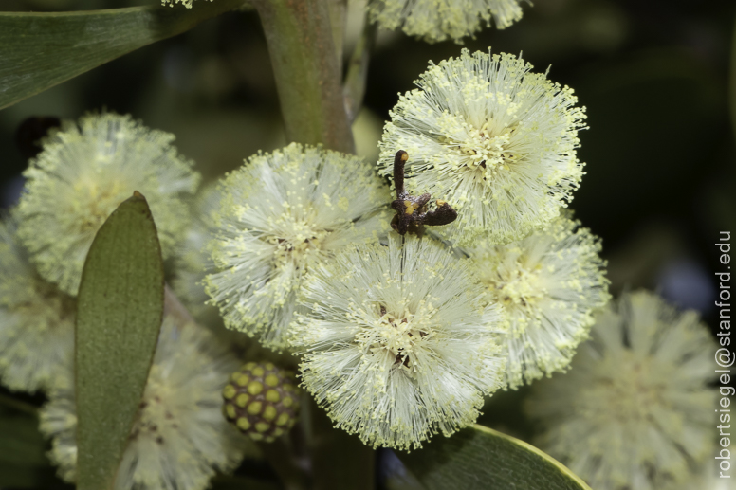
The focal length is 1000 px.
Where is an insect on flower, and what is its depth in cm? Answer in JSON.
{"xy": [415, 205], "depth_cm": 4.7}
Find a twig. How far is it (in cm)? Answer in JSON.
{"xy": [358, 70], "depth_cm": 5.6}
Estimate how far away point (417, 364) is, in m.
0.05
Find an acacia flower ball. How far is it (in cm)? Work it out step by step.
Location: (398, 342)
Edge pixels: (336, 257), (459, 427)
Span in pixels = sqrt((459 - 336)^2 + (427 - 257)^2) = 210 px
Real span ≈ 1.0 cm
Depth = focal length * real span / span in pixels = 1000 * 1.0 / 210 = 4.8 cm
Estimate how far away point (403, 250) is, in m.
0.05
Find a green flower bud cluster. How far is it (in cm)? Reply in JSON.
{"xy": [262, 401], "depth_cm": 5.1}
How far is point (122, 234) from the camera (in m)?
0.05
